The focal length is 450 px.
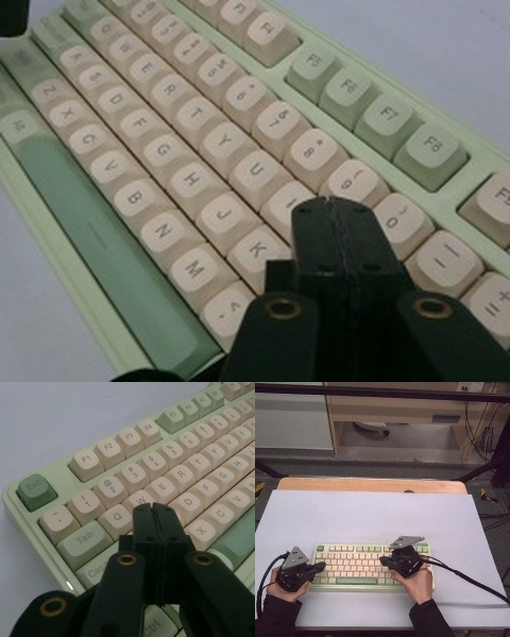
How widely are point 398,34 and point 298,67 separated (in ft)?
0.25

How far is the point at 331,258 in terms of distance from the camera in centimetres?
8.1

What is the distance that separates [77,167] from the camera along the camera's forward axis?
186 mm

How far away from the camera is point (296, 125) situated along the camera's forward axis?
0.16 meters

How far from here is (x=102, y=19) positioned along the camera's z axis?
22.0 cm

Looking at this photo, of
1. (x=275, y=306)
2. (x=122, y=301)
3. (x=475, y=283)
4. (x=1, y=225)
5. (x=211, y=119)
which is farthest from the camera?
(x=1, y=225)

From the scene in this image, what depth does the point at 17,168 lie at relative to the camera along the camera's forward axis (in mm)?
191

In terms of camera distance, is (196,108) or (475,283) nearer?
(475,283)

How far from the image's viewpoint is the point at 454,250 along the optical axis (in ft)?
0.42

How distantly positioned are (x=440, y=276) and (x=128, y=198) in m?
0.11

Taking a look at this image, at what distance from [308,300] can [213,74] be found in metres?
0.14

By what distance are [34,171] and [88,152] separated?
24 millimetres

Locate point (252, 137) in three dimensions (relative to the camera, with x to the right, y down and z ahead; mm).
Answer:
(0, -20, 175)

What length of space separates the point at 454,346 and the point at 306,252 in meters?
0.03

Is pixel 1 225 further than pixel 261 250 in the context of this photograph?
Yes

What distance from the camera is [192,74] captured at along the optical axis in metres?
0.19

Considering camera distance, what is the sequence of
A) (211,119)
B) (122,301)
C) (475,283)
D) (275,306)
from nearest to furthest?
(275,306)
(475,283)
(122,301)
(211,119)

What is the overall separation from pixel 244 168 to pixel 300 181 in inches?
0.81

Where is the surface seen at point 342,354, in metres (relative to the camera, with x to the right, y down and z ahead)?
(0.015, 0.028, 0.075)

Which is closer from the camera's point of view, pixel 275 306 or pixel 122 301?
pixel 275 306

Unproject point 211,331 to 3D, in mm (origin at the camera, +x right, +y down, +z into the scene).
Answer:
(-13, 43, 137)

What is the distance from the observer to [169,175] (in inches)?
6.71

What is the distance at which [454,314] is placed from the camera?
0.212 ft
